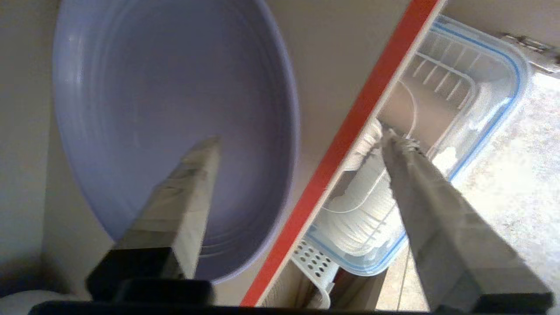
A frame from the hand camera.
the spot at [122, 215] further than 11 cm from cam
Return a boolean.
true
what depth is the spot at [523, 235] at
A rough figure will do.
It's about 52 cm away.
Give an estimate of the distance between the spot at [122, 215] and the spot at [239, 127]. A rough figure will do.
~13 cm
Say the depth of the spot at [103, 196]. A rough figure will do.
That's 22 cm.
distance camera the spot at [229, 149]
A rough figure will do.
It's roughly 17 cm from the lens.
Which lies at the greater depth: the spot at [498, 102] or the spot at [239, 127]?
The spot at [498, 102] is further away.
